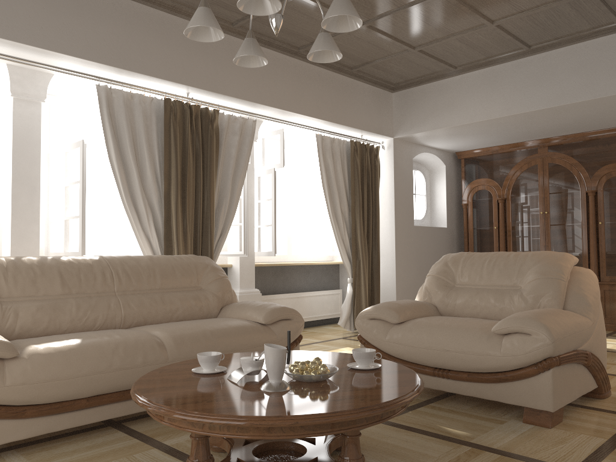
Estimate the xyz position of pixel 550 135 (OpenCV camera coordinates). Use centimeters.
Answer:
(292, -115, 641)

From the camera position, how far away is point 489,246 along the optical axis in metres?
7.11

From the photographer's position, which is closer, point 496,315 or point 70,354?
point 70,354

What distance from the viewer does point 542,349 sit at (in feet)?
8.84

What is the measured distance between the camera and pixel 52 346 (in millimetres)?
2528

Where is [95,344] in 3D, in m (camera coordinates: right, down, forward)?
(-1.05, 0.56, 2.63)

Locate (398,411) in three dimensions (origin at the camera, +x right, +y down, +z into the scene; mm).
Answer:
(327, 650, 1924)

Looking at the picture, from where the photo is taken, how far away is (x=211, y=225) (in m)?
4.62

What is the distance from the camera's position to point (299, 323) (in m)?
3.54

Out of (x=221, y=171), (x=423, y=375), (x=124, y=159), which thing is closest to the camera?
(x=423, y=375)

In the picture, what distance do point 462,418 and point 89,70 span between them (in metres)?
3.54

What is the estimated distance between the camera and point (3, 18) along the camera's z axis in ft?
11.3

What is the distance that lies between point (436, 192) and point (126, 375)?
5620mm

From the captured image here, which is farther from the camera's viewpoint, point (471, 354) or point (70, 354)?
point (471, 354)

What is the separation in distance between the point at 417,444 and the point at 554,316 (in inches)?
41.6

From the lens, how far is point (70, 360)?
250cm

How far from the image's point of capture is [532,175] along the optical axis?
265 inches

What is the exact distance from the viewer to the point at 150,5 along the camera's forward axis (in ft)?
13.7

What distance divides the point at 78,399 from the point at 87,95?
304 cm

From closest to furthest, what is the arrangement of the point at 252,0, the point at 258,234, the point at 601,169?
1. the point at 252,0
2. the point at 258,234
3. the point at 601,169

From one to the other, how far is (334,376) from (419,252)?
15.8 ft

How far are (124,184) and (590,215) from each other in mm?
5148

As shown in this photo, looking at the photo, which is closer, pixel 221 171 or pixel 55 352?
pixel 55 352
